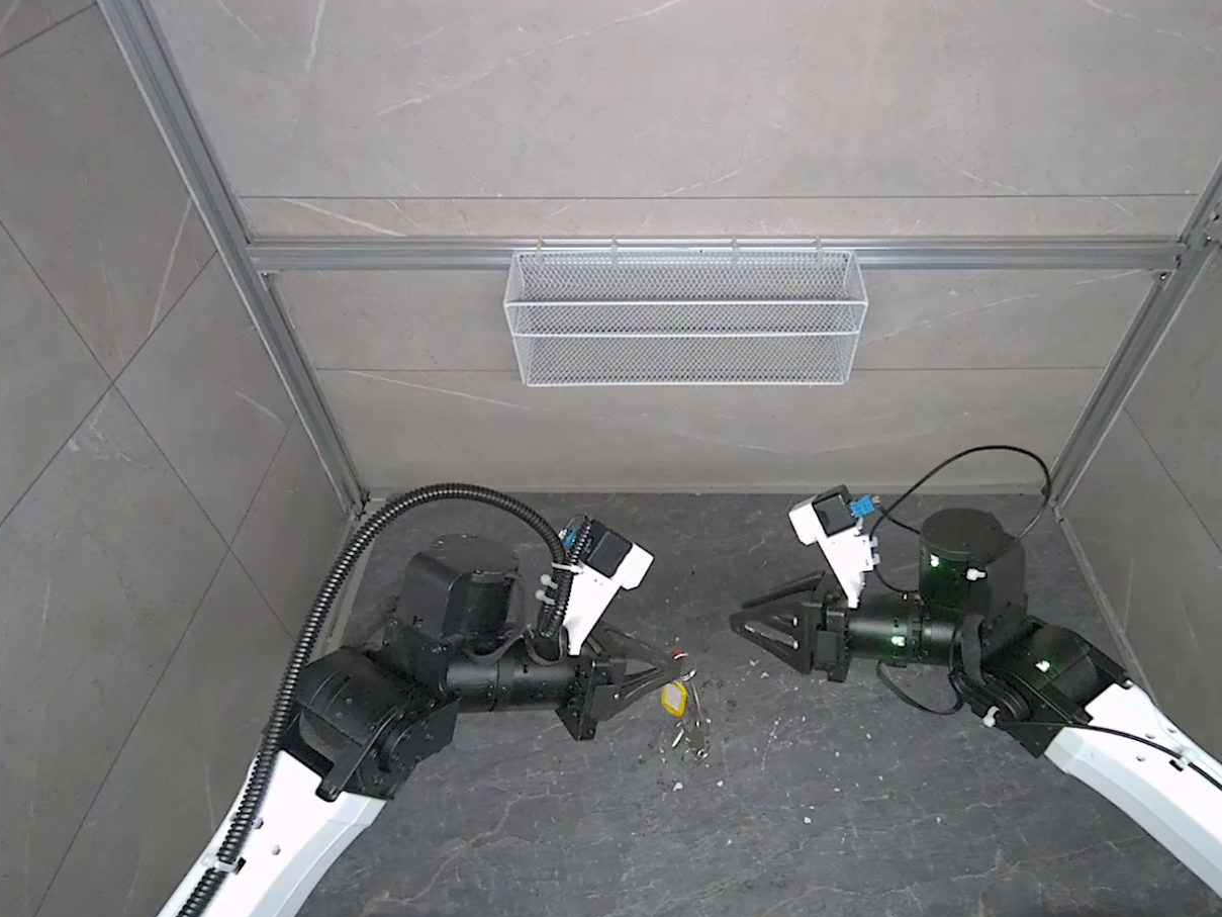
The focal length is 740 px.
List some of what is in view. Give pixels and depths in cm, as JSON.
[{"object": "white wire mesh basket", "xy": [731, 327], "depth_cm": 90.0}]
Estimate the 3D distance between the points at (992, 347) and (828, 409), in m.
0.24
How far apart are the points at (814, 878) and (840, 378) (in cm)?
61.7
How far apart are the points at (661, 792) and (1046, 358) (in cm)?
82.4
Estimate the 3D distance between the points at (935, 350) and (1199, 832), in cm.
78.0
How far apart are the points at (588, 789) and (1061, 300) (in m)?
0.90
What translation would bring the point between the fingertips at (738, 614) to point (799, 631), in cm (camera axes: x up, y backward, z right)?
-1.0, 4.9, 4.5
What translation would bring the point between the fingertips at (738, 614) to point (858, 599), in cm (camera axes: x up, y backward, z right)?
1.7, 5.5, 9.3
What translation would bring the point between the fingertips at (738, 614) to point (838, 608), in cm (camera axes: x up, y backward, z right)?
1.1, 8.5, 7.0
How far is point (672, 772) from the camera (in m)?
0.93
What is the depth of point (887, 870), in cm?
85.2
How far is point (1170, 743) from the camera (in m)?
0.47
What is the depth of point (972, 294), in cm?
99.6
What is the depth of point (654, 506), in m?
1.21
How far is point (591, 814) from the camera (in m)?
0.89
